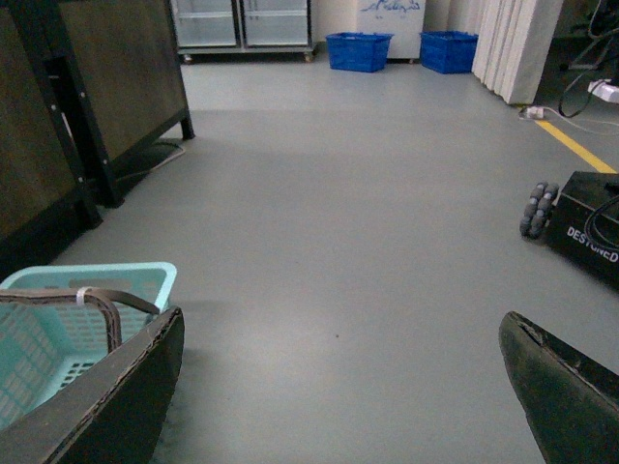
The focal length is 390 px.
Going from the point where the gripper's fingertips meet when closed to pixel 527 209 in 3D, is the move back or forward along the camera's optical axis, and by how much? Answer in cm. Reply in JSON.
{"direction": "forward", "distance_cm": 96.7}

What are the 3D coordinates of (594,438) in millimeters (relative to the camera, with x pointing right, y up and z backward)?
(53, -37, -71)

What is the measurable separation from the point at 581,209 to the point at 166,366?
3.496 ft

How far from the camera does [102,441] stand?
66 millimetres

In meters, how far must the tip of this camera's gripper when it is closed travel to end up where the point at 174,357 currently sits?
0.042

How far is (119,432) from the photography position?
71mm

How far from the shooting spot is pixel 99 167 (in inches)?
47.41

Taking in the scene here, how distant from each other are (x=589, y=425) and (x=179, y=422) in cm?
68.2

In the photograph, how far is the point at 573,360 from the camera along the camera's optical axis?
7.8 cm

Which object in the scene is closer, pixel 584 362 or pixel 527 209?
pixel 584 362

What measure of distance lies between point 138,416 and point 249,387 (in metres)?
0.665

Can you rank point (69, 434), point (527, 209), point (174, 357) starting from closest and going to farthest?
1. point (69, 434)
2. point (174, 357)
3. point (527, 209)

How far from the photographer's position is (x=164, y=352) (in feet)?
0.282

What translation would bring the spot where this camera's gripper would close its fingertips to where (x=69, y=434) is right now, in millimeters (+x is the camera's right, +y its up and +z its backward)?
(-45, -8, 41)

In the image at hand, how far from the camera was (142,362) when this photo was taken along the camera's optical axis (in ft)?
0.254

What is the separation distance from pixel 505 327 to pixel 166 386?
0.275 feet

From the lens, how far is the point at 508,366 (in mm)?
95

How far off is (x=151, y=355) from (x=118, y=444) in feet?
0.055

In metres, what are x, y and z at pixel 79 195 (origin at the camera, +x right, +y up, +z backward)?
(-0.665, 0.119, -1.105)

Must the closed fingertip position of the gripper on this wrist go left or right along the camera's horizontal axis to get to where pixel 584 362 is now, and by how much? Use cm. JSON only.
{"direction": "right", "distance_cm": 4.8}

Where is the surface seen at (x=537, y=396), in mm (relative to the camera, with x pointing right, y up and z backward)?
(50, -36, -84)

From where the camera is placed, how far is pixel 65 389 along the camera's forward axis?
0.069 metres

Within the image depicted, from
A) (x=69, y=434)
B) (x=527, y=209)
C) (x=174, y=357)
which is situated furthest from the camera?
(x=527, y=209)

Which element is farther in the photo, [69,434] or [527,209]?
[527,209]

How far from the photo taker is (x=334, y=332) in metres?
0.799
